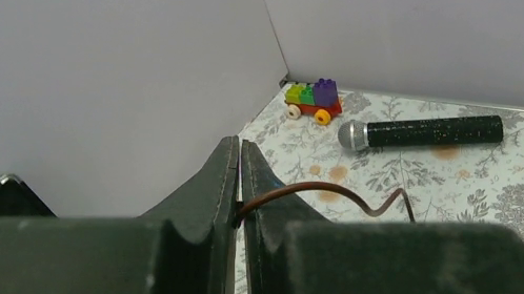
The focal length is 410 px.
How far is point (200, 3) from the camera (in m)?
0.72
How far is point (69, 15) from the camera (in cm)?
55.3
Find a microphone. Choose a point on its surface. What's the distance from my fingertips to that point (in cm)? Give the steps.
Where the fingertips would meet: pixel (240, 149), depth ~ 14.9 cm
Microphone: pixel (356, 137), depth ~ 63.9 cm
Forward = object depth - fingertip depth = 63.9 - 14.9 = 49.0 cm
Right of the fingertips ~ 17.5 cm
Down from the fingertips ~ 4.0 cm
Straight-line distance = sqrt(forward**2 + right**2 + down**2) = sqrt(49.0**2 + 17.5**2 + 4.0**2) = 52.2 cm
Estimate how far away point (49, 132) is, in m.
0.55
